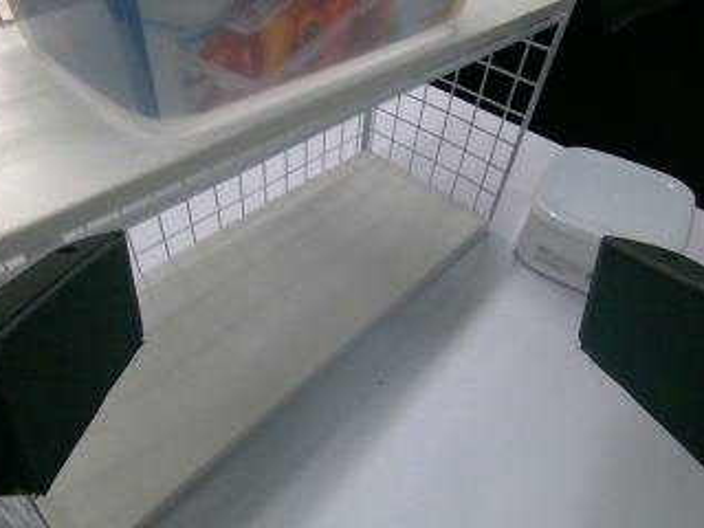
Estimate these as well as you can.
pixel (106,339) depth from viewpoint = 80 mm
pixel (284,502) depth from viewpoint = 269 mm
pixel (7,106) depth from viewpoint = 161 mm
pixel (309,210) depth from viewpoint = 428 mm
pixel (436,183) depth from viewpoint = 489 mm
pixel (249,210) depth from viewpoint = 430 mm
